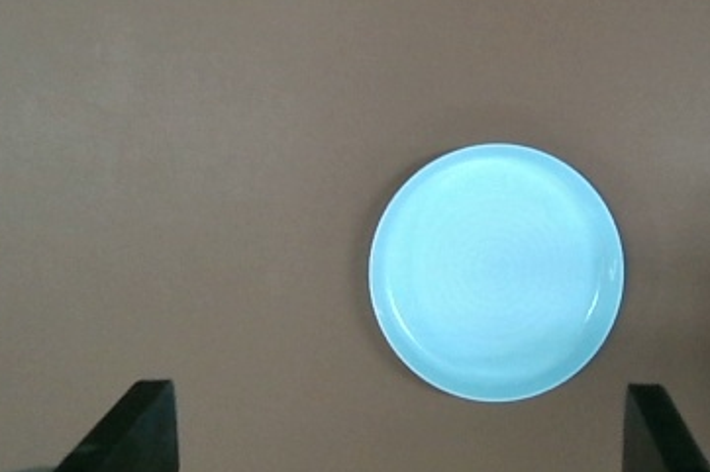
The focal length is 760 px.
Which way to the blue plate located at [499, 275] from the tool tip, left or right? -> Right
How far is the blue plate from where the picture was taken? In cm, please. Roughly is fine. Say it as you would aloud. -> Fifty-six centimetres
